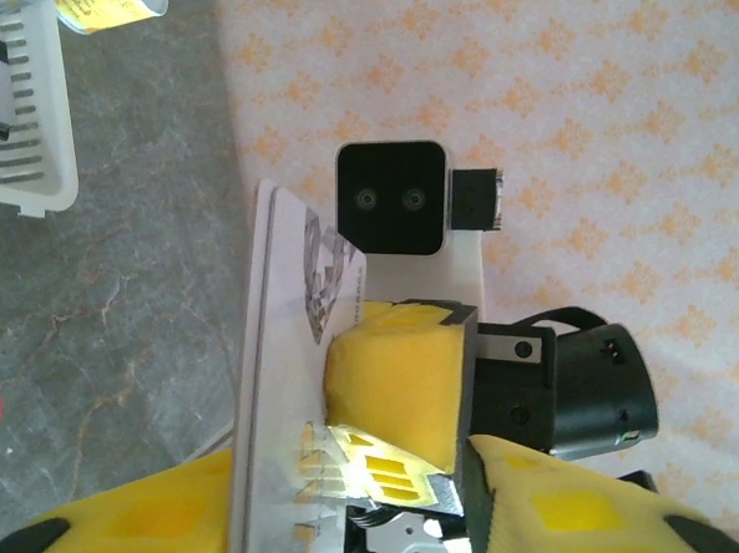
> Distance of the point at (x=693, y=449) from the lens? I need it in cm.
Roughly 68 centimeters from the viewpoint.
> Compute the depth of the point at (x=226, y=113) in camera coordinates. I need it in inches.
I'd estimate 26 inches.
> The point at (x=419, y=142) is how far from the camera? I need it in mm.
The point at (x=419, y=142) sits about 175 millimeters away.
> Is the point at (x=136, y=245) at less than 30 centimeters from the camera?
No.
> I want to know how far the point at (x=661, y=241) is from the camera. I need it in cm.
68 centimeters.
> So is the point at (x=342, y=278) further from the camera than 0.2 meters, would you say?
No.
